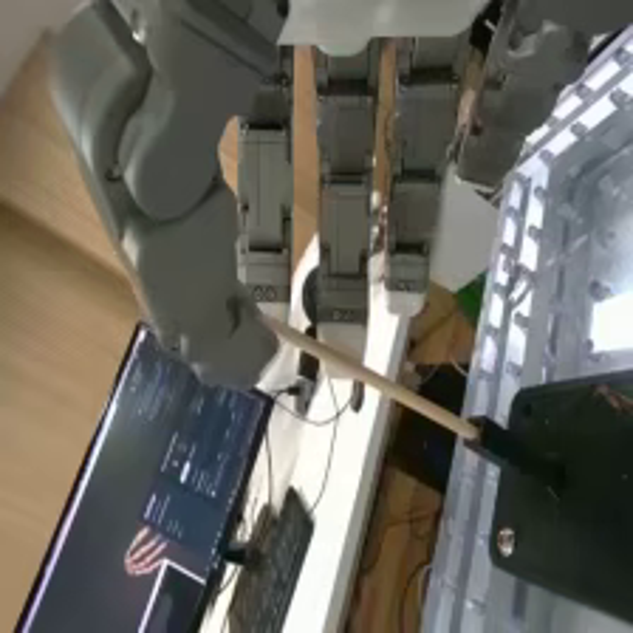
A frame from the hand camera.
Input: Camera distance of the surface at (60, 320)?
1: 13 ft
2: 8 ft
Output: 2
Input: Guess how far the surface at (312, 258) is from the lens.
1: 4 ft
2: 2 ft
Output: 1
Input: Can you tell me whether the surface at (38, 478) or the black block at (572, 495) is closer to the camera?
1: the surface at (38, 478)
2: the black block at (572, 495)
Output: 2
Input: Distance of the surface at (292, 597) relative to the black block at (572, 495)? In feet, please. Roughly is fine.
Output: 2 ft.
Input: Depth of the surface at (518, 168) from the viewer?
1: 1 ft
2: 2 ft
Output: 1
